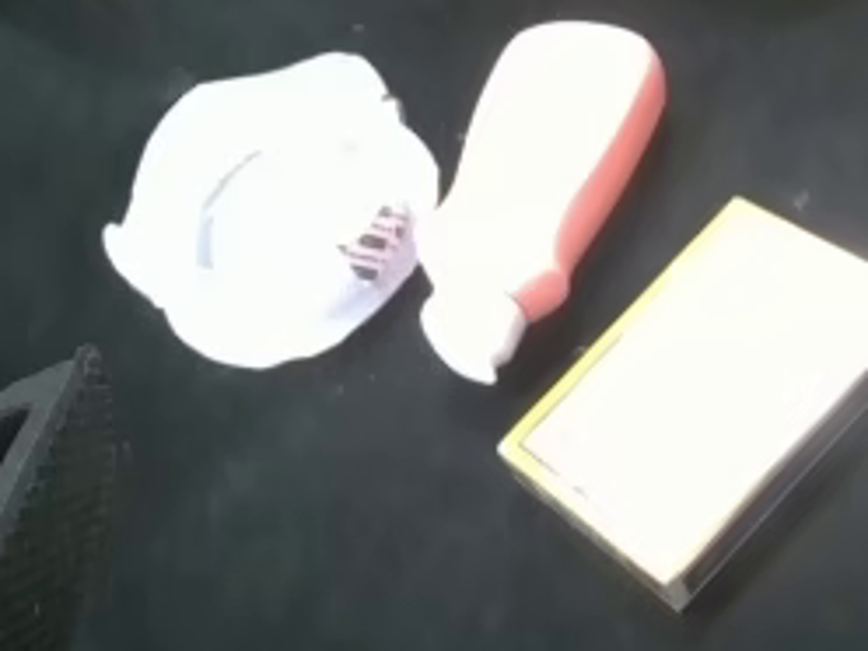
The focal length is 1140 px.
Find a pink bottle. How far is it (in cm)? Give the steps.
Pixel: (575, 89)
Opposite edges: (464, 162), (595, 227)
Size in pixels = √((595 − 464)² + (227 − 162)²) = 146 px
Actual size ≈ 4.5 cm
Distance = focal length × actual size ÷ size in pixels = 1140 × 4.5 ÷ 146 = 35.1 cm
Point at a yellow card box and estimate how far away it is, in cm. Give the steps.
Pixel: (677, 432)
Opposite edges: (588, 529), (841, 253)
Size in pixels = √((841 − 588)² + (529 − 253)²) = 374 px
Actual size ≈ 9.5 cm
Distance = focal length × actual size ÷ size in pixels = 1140 × 9.5 ÷ 374 = 29.0 cm
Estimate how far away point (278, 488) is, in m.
0.343
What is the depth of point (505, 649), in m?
0.290
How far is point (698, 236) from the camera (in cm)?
32.6
